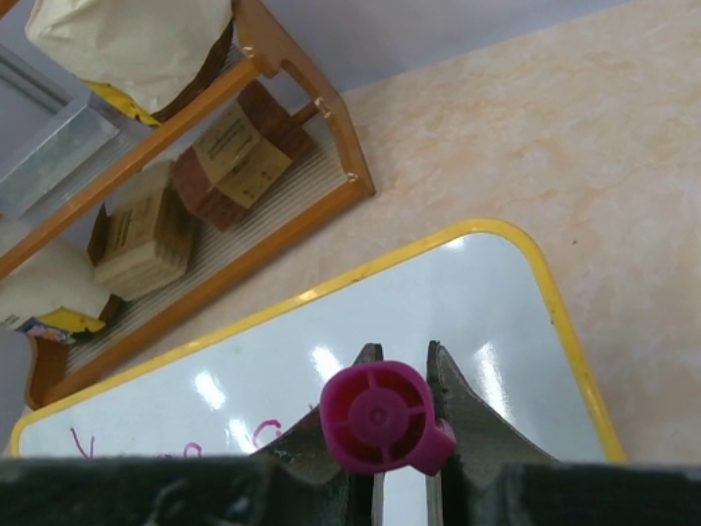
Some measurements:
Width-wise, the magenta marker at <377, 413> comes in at 0.016 m.
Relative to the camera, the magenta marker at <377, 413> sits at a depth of 0.075 m.
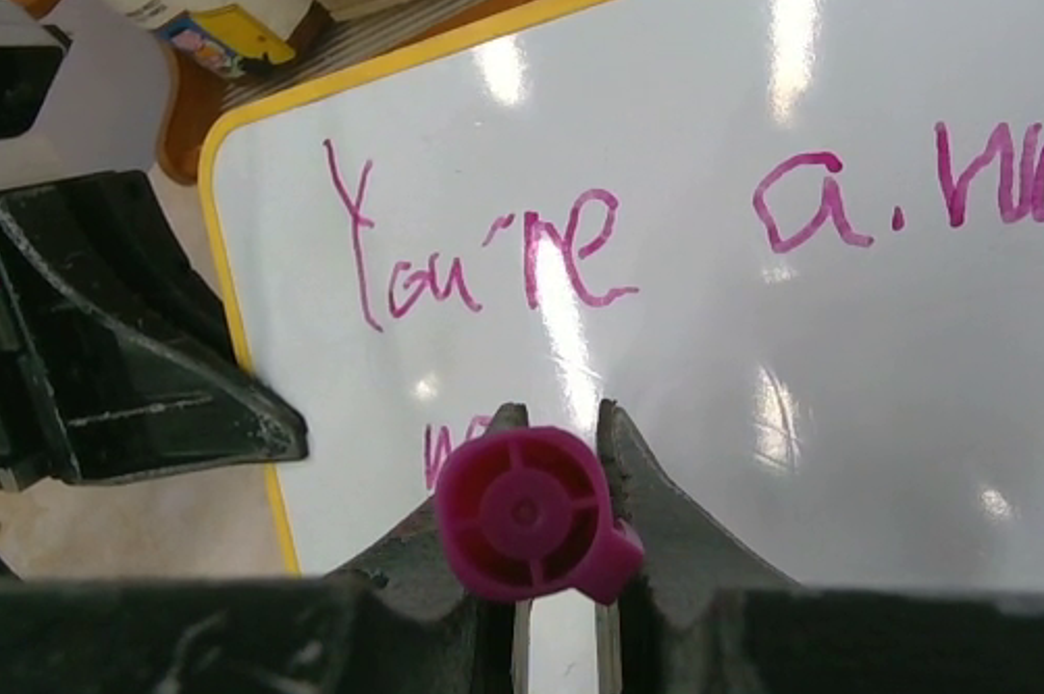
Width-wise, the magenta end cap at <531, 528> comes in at 0.016 m.
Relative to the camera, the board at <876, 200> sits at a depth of 0.168 m.
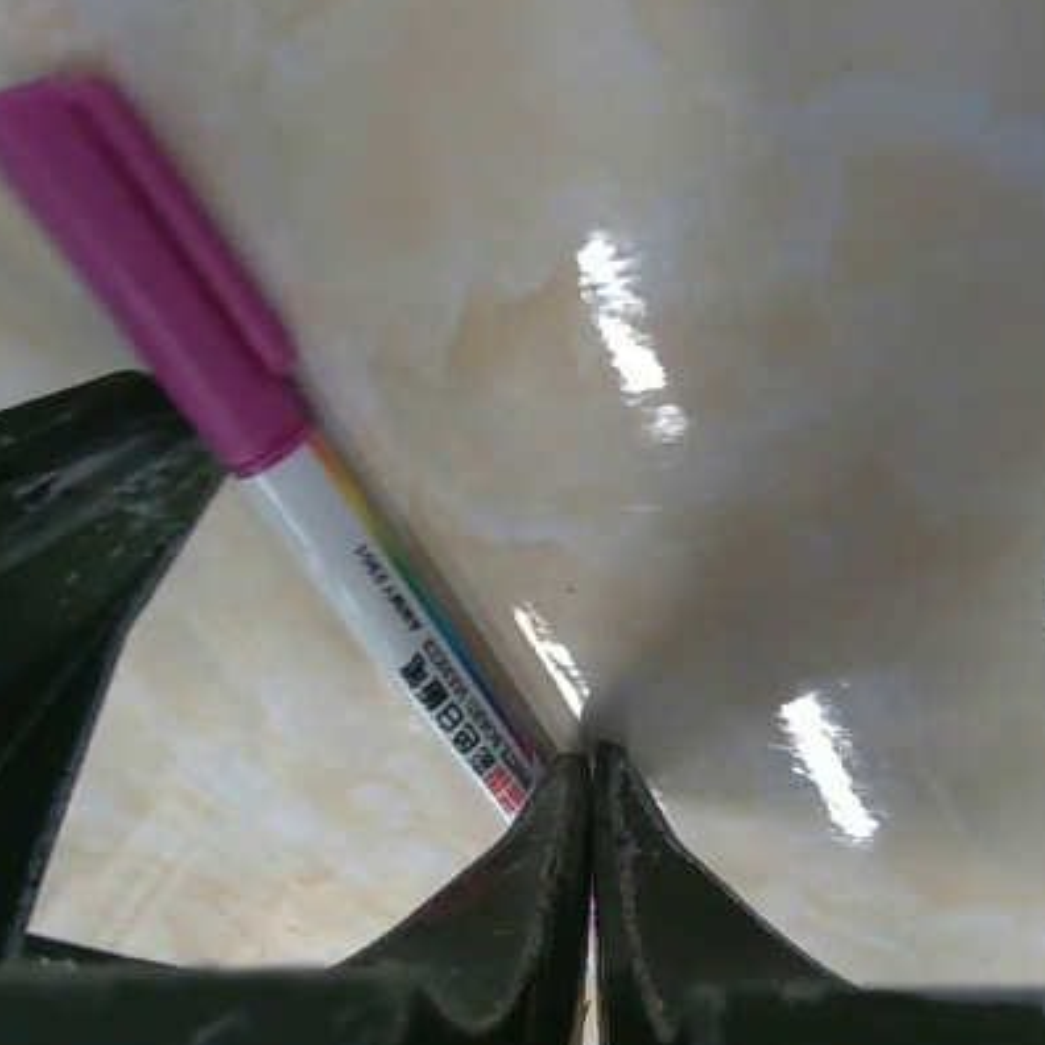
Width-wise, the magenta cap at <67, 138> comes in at 0.014 m.
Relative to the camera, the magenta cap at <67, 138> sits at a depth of 0.096 m.
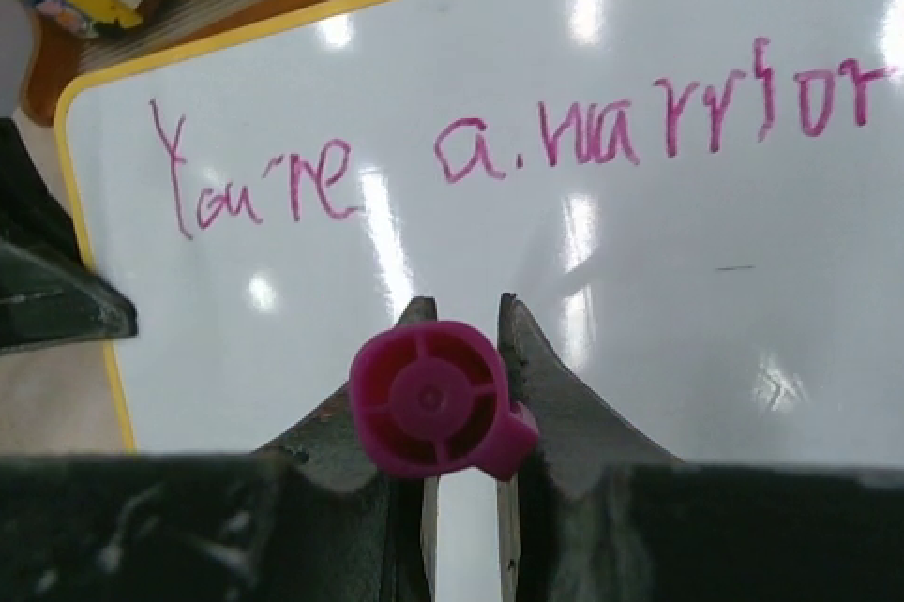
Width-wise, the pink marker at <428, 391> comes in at 0.017 m.
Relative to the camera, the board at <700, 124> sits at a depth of 0.212 m.
